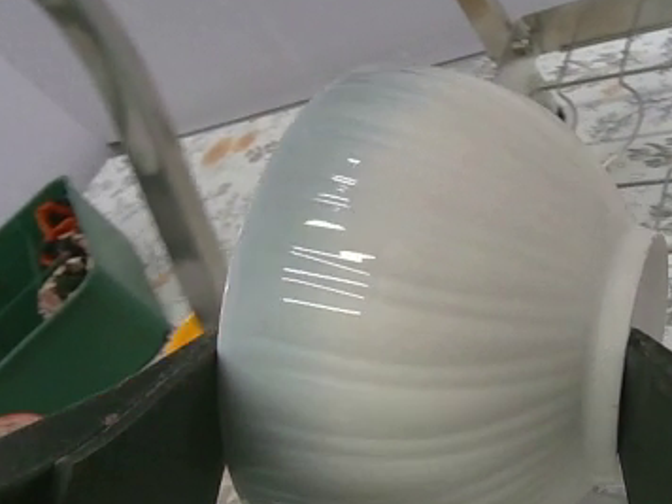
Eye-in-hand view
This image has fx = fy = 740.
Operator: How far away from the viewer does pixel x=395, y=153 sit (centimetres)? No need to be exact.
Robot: ~13 cm.
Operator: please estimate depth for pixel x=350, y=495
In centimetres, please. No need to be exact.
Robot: ~12 cm.
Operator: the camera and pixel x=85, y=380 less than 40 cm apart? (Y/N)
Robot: N.
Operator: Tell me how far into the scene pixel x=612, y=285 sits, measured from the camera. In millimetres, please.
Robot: ~133 mm.
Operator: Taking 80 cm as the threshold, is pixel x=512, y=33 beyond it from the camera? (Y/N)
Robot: N.
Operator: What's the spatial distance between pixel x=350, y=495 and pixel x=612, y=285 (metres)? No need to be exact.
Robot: ~0.06 m.
